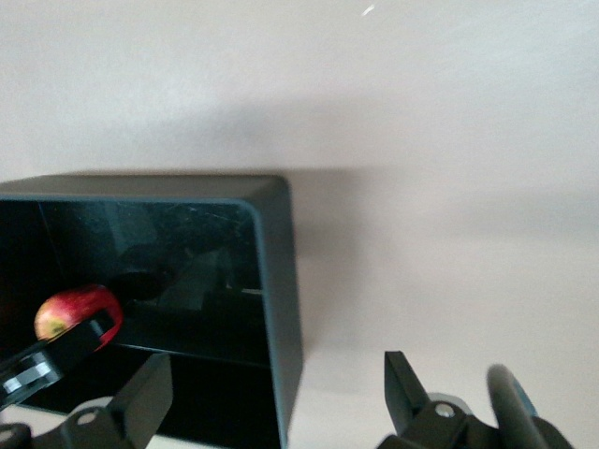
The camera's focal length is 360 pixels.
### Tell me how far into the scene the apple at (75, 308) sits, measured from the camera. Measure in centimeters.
Close to 35.6 cm.

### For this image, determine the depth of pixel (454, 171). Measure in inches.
Roughly 11.3 in.

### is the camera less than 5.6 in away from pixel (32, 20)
No

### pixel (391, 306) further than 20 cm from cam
Yes

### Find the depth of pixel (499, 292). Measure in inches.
Estimated at 12.3 in.

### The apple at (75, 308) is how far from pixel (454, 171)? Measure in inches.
Around 14.7 in, point to point.

